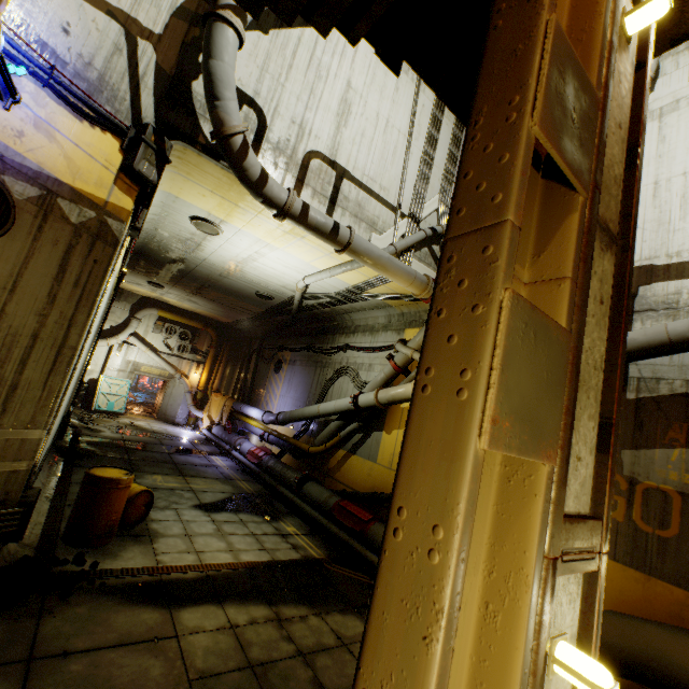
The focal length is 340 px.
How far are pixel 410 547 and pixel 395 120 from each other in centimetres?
1017

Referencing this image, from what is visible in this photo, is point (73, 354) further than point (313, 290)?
No

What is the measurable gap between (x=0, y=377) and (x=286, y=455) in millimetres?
12003

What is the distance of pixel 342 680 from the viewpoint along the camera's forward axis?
14.5ft

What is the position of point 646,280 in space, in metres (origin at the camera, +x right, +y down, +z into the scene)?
(5.88, -1.25, 6.70)

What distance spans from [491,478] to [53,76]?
6.41 meters

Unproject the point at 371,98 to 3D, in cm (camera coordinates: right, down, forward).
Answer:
(67, -600, 840)

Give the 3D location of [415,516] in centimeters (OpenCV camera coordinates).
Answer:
(20, 50, 100)

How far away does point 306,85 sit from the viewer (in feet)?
24.1

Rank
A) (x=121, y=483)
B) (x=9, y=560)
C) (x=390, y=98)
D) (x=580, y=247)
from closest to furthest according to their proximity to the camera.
(x=580, y=247) → (x=9, y=560) → (x=121, y=483) → (x=390, y=98)

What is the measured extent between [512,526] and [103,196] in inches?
252

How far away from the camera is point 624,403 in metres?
6.39

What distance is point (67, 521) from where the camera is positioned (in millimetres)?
6688

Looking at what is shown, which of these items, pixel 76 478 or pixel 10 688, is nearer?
pixel 10 688

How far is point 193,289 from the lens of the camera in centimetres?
1645

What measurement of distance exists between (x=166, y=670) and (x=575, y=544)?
4925 mm

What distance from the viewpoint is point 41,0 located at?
4.13m

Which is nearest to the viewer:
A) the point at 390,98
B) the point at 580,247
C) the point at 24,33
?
the point at 580,247

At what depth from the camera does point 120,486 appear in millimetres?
6258

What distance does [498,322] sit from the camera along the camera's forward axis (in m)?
1.01

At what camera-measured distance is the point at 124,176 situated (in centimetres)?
536

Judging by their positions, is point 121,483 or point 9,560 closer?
point 9,560

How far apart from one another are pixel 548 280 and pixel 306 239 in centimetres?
779
